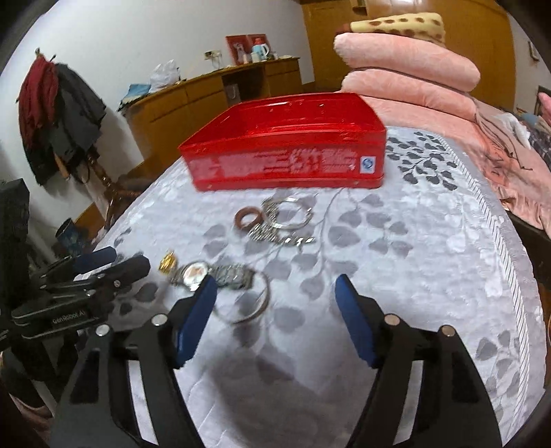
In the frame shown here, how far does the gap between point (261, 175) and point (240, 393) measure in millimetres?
213

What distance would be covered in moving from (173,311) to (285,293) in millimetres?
90

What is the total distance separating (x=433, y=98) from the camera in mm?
553

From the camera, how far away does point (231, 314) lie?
0.145 metres

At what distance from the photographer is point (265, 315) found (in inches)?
5.56

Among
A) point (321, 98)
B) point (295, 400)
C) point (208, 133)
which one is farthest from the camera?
point (321, 98)

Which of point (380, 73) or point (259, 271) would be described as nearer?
point (259, 271)

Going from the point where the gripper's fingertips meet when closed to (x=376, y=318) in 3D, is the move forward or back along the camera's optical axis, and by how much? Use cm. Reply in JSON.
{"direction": "back", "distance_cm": 5.5}

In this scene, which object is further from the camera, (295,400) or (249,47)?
(249,47)

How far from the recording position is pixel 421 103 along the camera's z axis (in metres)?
0.609

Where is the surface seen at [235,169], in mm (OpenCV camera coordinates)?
(-48, -66, 239)

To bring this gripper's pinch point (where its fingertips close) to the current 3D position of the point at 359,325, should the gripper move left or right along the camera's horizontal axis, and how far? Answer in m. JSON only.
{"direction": "right", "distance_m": 0.034}

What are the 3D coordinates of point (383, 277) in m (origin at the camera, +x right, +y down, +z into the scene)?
(0.082, 0.039, 0.143)

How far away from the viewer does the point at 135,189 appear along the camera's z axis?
134.5 cm

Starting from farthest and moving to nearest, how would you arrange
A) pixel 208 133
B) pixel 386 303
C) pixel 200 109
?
pixel 200 109, pixel 208 133, pixel 386 303

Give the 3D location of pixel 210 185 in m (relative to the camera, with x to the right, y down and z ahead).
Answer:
(-0.085, -0.052, 0.264)

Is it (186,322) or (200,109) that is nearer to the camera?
(186,322)

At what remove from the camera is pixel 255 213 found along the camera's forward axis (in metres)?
0.217

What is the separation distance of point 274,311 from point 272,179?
14.9 cm

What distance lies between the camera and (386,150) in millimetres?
279

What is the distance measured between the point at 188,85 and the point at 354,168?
1.664 meters

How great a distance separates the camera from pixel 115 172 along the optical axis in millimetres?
1410

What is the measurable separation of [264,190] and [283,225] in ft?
0.217

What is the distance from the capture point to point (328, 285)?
0.492 feet

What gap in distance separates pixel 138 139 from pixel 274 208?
5.943 ft

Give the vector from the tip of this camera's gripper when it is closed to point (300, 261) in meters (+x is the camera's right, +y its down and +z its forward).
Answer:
(0.019, -0.008, 0.041)

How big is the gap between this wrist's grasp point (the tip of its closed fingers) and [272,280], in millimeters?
34
